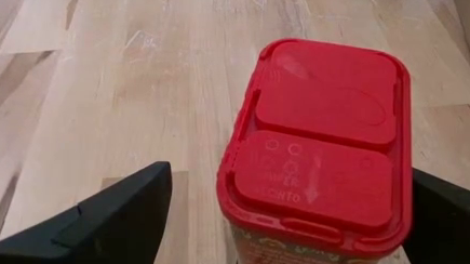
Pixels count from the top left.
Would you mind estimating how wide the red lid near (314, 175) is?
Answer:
4.4cm
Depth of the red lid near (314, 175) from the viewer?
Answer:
8.0cm
